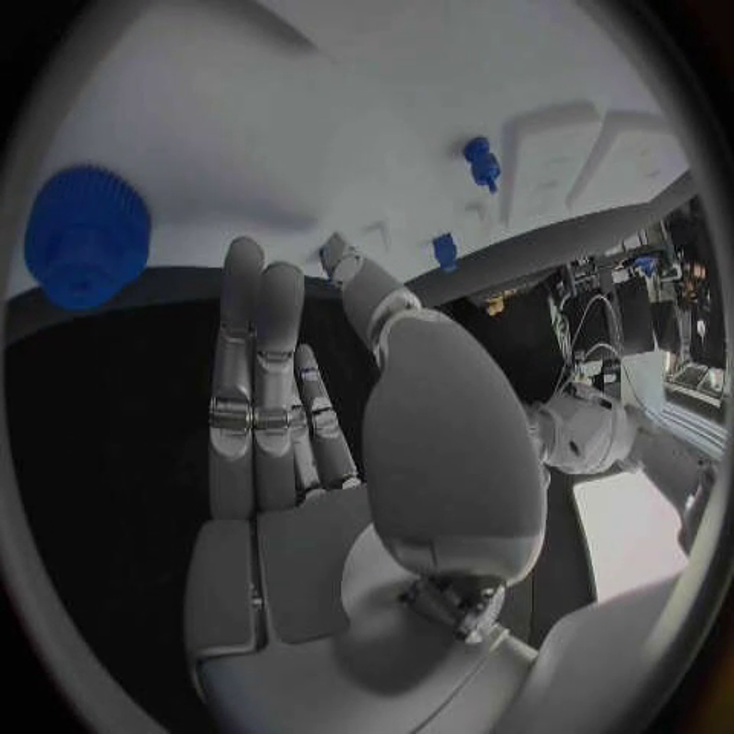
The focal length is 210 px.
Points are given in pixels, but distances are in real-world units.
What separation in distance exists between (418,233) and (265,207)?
115 mm

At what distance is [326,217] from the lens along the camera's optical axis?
0.339 feet

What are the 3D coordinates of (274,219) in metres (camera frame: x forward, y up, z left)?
(0.090, 0.059, 0.043)

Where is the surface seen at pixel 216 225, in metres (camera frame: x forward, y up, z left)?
(0.075, 0.053, 0.068)

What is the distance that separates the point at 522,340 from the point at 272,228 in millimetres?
2776

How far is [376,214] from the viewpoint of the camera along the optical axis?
11.3cm

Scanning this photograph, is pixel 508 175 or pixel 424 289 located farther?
pixel 424 289

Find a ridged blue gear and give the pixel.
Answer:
[86,234]

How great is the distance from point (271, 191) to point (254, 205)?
0.01m

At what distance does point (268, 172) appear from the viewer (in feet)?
0.20

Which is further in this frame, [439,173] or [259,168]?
[439,173]

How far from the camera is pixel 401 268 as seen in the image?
8.53 inches

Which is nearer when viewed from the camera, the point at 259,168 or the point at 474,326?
the point at 259,168

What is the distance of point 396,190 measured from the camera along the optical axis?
94 mm

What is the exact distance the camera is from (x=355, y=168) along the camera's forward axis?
0.246 feet

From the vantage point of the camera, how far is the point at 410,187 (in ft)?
0.31

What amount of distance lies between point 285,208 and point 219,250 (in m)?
0.04

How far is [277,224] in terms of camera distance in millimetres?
94
